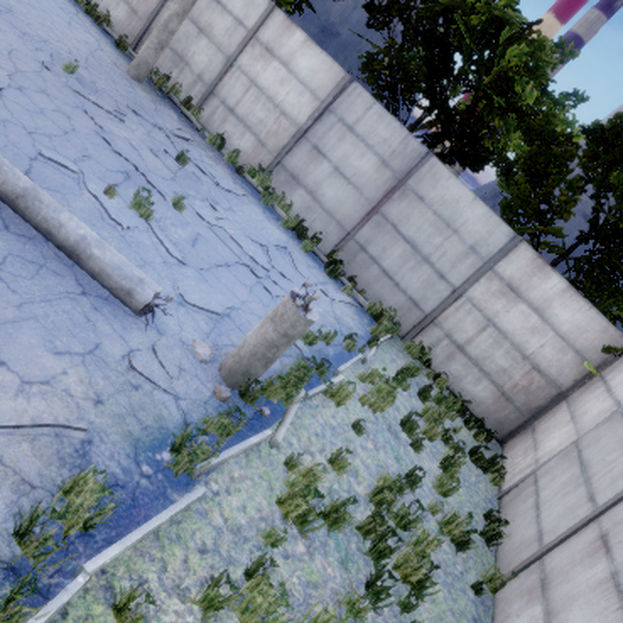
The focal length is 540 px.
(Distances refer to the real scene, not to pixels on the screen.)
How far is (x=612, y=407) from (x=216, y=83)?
12330mm

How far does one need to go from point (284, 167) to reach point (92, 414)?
1079 centimetres

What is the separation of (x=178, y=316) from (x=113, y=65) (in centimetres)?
948

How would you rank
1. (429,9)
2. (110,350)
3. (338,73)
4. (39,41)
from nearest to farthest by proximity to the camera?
(110,350)
(39,41)
(338,73)
(429,9)

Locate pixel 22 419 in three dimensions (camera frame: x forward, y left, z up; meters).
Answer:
(4.30, 2.34, -0.86)

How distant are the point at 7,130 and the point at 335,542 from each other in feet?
22.9

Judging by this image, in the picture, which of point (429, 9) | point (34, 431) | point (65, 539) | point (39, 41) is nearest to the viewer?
point (65, 539)

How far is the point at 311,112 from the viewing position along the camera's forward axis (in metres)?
14.0

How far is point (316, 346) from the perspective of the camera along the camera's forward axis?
31.7 ft

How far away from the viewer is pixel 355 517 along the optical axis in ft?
20.5

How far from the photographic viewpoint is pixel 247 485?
581 centimetres

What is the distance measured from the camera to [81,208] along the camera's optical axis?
732 centimetres

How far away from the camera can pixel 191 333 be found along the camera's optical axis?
23.3ft

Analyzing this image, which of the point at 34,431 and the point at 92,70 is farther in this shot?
the point at 92,70

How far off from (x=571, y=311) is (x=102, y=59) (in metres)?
12.7

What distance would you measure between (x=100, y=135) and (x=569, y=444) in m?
10.3

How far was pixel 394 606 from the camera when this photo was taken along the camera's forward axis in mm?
6176

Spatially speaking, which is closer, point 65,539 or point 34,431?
point 65,539

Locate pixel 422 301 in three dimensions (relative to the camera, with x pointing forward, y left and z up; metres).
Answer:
(13.64, -2.74, 0.29)

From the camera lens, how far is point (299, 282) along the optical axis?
11561mm

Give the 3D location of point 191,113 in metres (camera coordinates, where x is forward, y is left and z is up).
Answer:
(14.76, 3.39, 5.57)

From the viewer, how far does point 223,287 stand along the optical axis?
28.7 ft

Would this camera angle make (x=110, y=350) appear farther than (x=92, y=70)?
No
